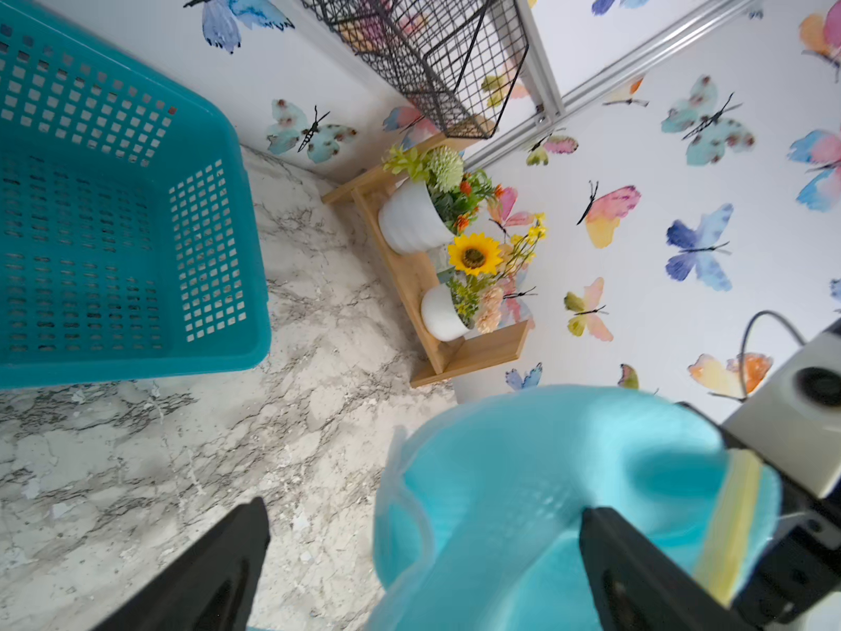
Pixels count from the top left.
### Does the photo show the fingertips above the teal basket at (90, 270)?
no

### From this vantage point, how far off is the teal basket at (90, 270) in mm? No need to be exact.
323

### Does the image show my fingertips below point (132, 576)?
no

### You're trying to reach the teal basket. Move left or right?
left

